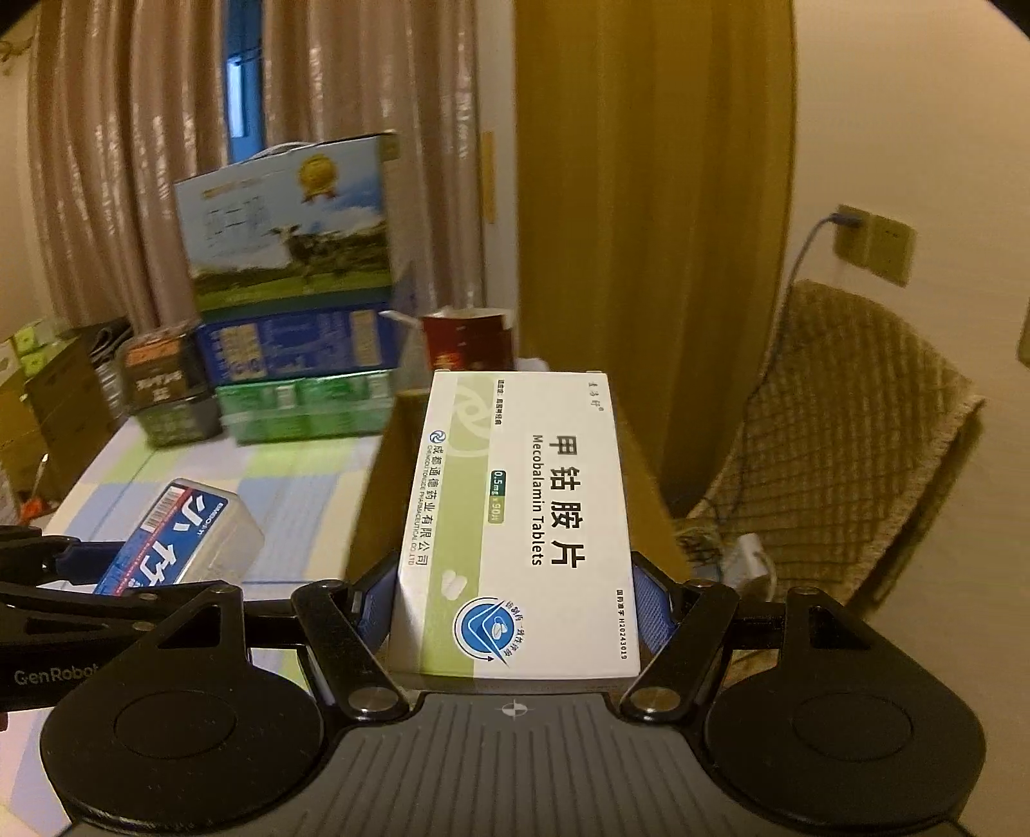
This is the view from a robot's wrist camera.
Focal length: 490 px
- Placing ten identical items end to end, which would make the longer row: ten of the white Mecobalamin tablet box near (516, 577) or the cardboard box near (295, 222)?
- the cardboard box
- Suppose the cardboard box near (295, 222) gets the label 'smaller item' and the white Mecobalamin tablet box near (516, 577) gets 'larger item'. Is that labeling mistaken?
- yes
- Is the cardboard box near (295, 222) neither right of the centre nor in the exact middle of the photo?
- yes
